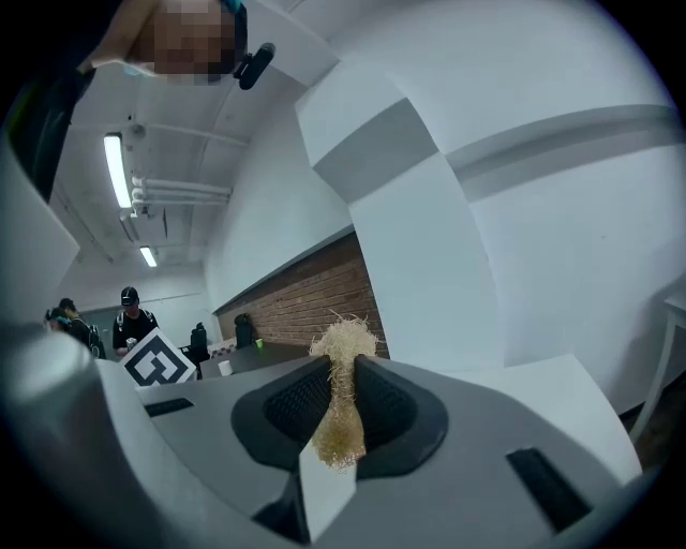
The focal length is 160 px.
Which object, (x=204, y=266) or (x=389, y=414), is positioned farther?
(x=204, y=266)

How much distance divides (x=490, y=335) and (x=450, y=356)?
14.7cm

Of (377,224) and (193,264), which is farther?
(193,264)

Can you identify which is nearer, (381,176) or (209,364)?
(381,176)

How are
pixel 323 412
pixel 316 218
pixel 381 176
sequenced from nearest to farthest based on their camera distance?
pixel 323 412 < pixel 381 176 < pixel 316 218

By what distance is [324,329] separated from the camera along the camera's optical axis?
110.8cm

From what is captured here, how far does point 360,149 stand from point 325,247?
0.624 m

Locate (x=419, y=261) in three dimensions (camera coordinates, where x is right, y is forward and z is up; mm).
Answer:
(248, 501, 48)

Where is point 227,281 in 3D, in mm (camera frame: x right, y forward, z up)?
(-1720, 2105, -84)

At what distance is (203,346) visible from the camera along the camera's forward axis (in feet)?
8.859

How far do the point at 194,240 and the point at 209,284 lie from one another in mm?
1111

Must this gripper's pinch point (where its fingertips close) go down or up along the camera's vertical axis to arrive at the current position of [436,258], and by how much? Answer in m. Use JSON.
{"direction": "up", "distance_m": 0.106}

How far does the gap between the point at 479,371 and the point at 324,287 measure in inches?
35.87

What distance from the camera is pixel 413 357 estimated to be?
53.9 cm

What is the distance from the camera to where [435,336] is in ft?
1.594

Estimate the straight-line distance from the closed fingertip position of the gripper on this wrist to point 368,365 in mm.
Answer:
29

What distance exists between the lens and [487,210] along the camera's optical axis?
1.573ft

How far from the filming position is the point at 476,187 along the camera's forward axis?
0.487 m

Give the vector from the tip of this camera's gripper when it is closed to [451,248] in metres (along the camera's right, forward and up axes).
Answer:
(0.333, 0.327, 0.136)

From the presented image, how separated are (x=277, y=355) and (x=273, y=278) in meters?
0.695

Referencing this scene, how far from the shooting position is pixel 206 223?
2567 millimetres

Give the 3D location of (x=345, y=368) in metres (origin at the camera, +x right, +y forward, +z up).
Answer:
(0.001, 0.096, -0.060)

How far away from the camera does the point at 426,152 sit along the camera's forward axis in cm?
42.3

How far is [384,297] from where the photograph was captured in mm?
597

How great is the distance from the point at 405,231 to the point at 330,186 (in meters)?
0.340

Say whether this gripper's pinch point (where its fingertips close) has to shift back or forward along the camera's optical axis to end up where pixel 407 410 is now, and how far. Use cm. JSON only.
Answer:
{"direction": "back", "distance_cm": 5.1}

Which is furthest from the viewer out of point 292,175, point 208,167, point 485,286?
point 208,167
